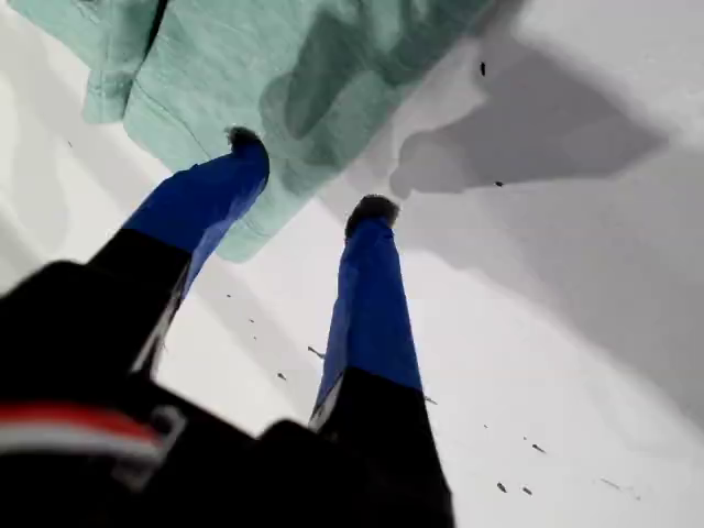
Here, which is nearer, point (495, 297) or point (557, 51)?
point (557, 51)

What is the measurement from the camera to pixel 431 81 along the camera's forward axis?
0.526 feet

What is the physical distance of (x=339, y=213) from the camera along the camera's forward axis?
8.19 inches

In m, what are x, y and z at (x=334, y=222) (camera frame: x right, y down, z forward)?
(-0.005, -0.016, 0.212)

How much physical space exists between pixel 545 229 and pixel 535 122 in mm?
33

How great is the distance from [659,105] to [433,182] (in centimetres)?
6.7

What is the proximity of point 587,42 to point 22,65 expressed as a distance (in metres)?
0.28

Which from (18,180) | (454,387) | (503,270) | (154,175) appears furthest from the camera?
(18,180)

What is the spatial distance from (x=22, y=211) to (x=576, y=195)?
1.220 feet

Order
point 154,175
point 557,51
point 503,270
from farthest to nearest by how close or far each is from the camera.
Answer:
point 154,175 > point 503,270 > point 557,51

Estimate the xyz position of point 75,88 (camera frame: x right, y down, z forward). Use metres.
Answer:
(-0.133, -0.086, 0.265)

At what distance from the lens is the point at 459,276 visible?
7.53 inches

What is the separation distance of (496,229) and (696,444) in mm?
92

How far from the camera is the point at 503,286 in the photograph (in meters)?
0.18

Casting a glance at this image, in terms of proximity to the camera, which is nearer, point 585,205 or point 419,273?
point 585,205

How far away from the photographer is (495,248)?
17.8 centimetres

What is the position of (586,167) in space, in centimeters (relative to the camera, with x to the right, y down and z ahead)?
(6.5, -2.6, 14.8)

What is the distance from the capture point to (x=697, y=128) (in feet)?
0.42

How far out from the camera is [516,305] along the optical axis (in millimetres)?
183

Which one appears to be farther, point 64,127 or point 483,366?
point 64,127

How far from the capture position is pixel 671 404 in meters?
0.17

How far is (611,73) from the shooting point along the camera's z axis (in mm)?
134

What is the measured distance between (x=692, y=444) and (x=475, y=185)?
10.7cm
